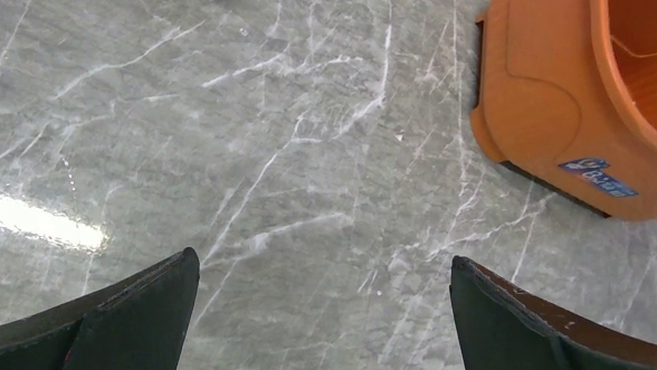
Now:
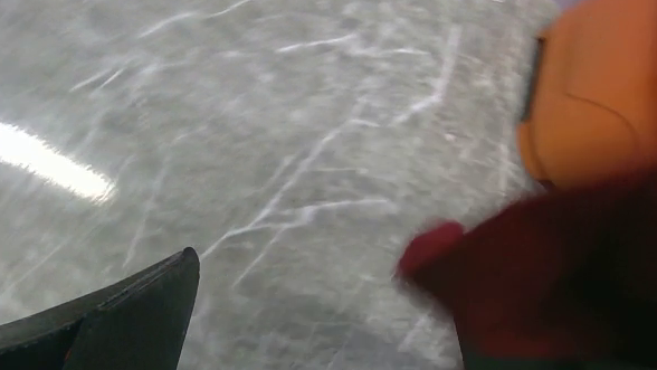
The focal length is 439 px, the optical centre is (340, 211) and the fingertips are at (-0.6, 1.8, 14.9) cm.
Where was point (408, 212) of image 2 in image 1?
[367, 221]
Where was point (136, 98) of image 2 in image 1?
[60, 161]
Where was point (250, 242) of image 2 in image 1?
[203, 281]
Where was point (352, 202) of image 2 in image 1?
[305, 222]
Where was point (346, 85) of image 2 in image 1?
[281, 106]
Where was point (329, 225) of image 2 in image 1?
[284, 249]
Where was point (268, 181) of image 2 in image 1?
[213, 217]
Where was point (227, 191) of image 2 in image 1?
[171, 235]
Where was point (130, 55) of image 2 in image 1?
[47, 118]
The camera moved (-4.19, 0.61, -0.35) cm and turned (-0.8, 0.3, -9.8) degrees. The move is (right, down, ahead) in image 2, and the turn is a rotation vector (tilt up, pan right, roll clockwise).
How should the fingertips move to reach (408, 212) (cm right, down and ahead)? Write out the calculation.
In image 1: (367, 221)
Lens distortion: small
Without the rotation = (367, 221) rotated by (0.8, -0.3, 9.8) degrees = (363, 219)
Disparity in x = 363 - 408 = -45 px
Pixels from centre = 363 - 340 = 23 px
Depth = (focal length * move right - pixels from centre * move ahead) / disparity = (439 * (-4.19) - 23 * (-0.35)) / (-45) = (-1839.41 - (-8.05)) / (-45) = -1831.36 / (-45) = 40.7 cm
Right of the camera = (x - centre x) * depth / focal length = (408 - 340) * 40.7 / 439 = 6.3 cm
Down from the camera = (y - centre y) * depth / focal length = (212 - 211) * 40.7 / 439 = 0.1 cm
From the fingertips = (right, down, depth) - fingertips = (6.3, 0.1, 40.7) - (-0.6, 1.8, 14.9) = (6.9, -1.7, 25.8) cm
If I closed now, would that point be between the fingertips? no
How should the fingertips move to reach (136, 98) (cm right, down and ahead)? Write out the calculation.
In image 1: (60, 161)
Lens distortion: small
Without the rotation = (60, 161) rotated by (0.8, -0.3, 9.8) degrees = (69, 107)
Disparity in x = 69 - 136 = -67 px
Pixels from centre = 69 - 340 = -271 px
Depth = (focal length * move right - pixels from centre * move ahead) / disparity = (439 * (-4.19) - (-271) * (-0.35)) / (-67) = (-1839.41 - 94.85) / (-67) = -1934.26 / (-67) = 28.9 cm
Right of the camera = (x - centre x) * depth / focal length = (136 - 340) * 28.9 / 439 = -13.4 cm
Down from the camera = (y - centre y) * depth / focal length = (98 - 211) * 28.9 / 439 = -7.4 cm
From the fingertips = (right, down, depth) - fingertips = (-13.4, -7.4, 28.9) - (-0.6, 1.8, 14.9) = (-12.8, -9.2, 14.0) cm
If I closed now, would that point be between the fingertips? no
